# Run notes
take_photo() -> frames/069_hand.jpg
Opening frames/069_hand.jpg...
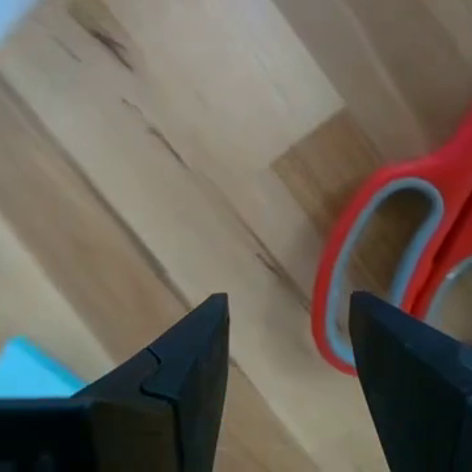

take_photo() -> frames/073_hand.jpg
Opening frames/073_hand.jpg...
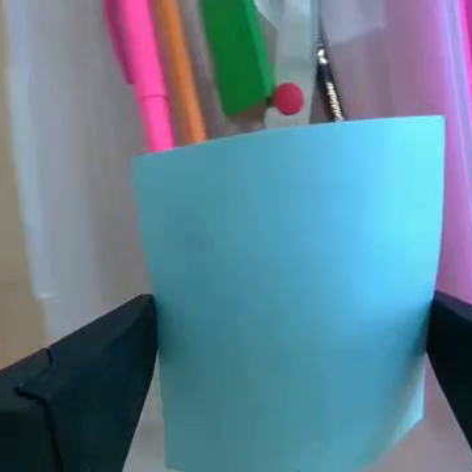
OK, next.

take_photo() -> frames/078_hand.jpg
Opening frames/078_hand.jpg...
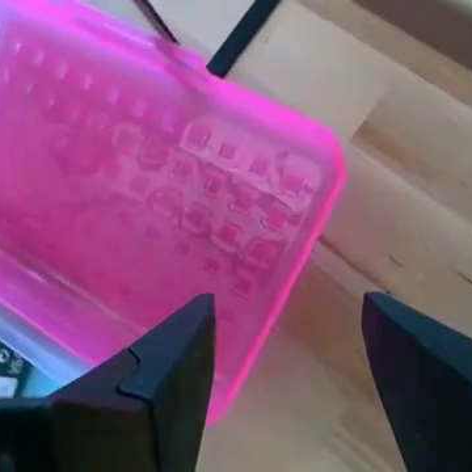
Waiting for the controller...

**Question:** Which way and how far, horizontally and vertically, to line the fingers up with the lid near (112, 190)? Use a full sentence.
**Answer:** In the plane normal to the approach direction, the tool must move to align with the lid near (112, 190) by 85 millimeters to the left and 1 millimeter up.

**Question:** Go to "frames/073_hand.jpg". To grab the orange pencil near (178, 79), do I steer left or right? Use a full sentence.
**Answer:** In the photo, the orange pencil near (178, 79) is found to the left of the gripper.

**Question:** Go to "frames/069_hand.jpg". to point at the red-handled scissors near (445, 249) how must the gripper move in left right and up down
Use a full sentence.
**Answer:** For a straight-on approach to the red-handled scissors near (445, 249), shift the end effector 51 millimeters to the right and 4 millimeters up.

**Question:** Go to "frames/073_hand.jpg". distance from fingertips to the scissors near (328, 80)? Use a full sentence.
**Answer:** The separation between the fingertips and the scissors near (328, 80) measures 83 millimeters.

